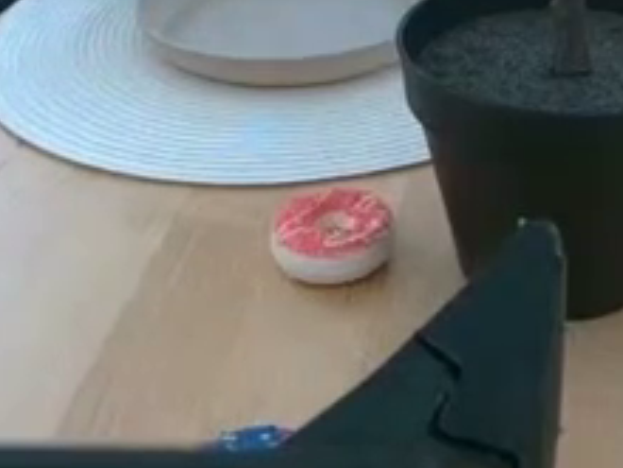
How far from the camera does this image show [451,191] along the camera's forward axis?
321mm

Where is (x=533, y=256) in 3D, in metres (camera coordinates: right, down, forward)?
(0.023, 0.002, 0.093)

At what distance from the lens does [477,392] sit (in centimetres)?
6.7

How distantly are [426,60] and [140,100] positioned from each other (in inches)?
8.42

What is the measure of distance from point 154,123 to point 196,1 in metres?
0.13

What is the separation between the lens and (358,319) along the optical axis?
35.0 centimetres

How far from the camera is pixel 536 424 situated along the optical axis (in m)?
0.07

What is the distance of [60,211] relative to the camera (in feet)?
1.41

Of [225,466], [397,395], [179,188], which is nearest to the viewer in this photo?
[225,466]

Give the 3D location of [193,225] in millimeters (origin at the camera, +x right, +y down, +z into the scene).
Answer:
(-47, -5, 409)

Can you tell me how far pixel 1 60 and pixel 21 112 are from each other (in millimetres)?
67

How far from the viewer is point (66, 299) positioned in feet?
1.25

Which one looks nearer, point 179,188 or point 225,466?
point 225,466

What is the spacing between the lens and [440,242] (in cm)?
38.0

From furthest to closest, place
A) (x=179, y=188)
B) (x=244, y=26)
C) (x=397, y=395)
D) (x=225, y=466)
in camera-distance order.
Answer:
1. (x=244, y=26)
2. (x=179, y=188)
3. (x=397, y=395)
4. (x=225, y=466)

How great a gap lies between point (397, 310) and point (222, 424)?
0.07 metres

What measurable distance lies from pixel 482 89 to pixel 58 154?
23.3 cm

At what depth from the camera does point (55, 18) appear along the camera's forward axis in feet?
1.94

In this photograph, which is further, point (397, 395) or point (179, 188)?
point (179, 188)

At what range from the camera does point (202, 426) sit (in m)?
0.32

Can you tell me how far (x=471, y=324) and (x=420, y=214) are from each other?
322 mm

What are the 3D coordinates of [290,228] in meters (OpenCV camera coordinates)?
(-0.007, -0.003, 0.371)

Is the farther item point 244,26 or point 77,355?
point 244,26
